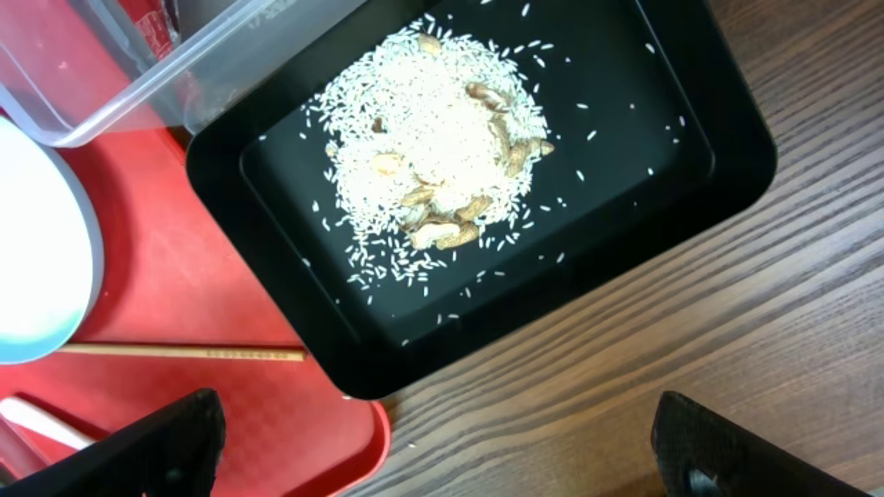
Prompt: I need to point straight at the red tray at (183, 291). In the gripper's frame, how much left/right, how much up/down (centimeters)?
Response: 18.1 centimeters left, 8.7 centimeters down

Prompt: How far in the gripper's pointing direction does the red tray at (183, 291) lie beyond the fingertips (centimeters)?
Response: 19.9 centimeters

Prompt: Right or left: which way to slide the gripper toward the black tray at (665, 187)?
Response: right

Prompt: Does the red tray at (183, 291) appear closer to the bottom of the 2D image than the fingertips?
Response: no

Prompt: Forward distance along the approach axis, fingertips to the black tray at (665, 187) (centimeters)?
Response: 18.0 centimeters

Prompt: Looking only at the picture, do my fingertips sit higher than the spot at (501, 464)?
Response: yes

